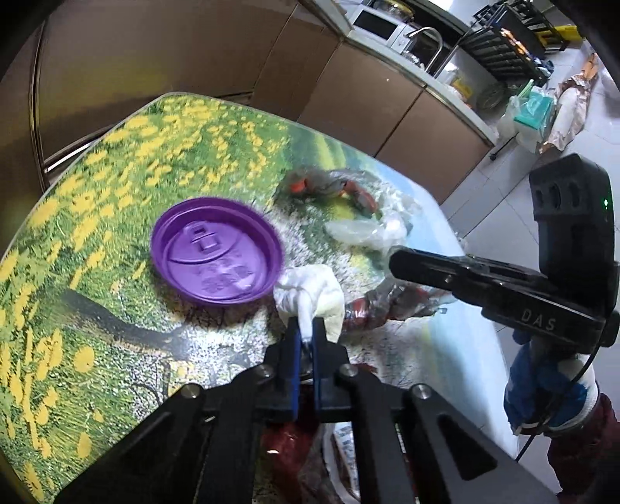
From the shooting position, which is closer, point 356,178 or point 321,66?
point 356,178

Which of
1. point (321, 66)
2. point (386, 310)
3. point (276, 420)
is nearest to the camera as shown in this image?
point (276, 420)

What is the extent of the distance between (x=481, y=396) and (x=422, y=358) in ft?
0.391

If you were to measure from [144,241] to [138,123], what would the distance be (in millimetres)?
199

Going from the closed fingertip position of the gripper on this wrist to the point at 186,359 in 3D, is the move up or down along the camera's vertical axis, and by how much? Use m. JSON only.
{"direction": "down", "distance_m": 0.018}

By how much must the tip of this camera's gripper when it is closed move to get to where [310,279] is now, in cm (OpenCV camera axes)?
(0.2, -2.4, 0.9)

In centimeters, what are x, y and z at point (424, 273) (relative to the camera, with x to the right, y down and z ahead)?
(7.2, 0.8, 13.3)

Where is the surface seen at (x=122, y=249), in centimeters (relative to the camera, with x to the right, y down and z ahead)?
(-12.3, -0.8, 12.4)

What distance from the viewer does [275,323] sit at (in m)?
0.148

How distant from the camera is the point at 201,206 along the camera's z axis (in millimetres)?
159

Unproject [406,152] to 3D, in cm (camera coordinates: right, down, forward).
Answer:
(50.2, -55.2, 104.1)

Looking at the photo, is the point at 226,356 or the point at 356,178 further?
the point at 356,178

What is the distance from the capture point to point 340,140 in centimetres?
111.7

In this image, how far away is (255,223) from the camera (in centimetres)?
16.8

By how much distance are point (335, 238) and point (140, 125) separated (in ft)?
0.904

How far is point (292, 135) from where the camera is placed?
0.339 meters

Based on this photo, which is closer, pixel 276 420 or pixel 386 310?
pixel 276 420

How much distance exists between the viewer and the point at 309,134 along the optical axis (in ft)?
1.223

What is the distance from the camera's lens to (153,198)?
6.26 inches

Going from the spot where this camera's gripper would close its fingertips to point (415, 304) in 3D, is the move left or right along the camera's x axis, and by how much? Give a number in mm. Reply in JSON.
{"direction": "right", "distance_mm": 73}

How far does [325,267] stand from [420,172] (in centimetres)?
119.6

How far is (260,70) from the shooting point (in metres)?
0.481

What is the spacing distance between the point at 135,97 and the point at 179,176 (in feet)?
0.738

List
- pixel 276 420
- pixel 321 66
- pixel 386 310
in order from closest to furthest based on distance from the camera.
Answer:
pixel 276 420 < pixel 386 310 < pixel 321 66

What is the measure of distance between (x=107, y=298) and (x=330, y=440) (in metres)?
0.146

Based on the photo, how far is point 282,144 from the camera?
0.303 m

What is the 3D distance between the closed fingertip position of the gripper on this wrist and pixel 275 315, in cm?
2.8
